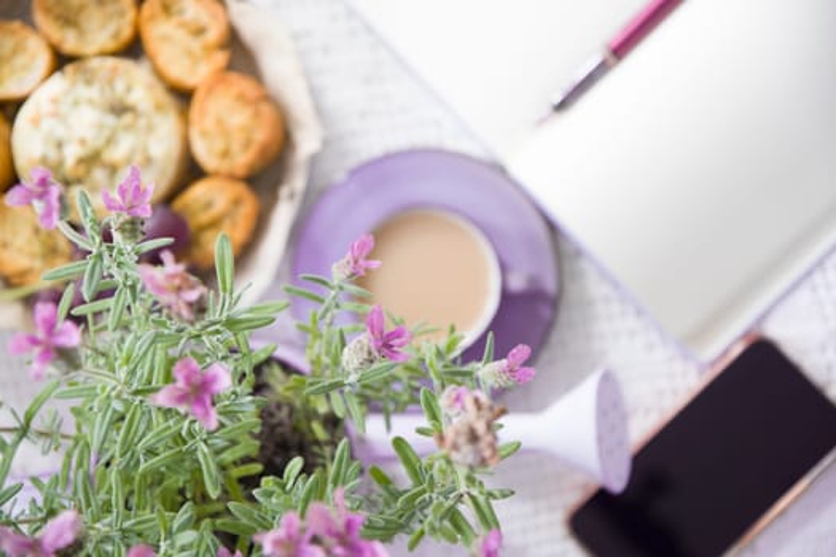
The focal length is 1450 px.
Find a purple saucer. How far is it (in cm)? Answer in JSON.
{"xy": [457, 198], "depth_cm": 73.0}
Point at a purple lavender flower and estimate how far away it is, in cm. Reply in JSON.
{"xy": [195, 390], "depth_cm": 47.5}
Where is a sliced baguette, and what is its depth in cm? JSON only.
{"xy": [234, 126], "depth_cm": 70.1}
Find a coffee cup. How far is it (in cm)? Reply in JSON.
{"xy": [435, 272], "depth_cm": 73.1}
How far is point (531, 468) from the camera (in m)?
0.743
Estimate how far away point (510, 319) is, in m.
0.717
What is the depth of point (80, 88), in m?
0.697
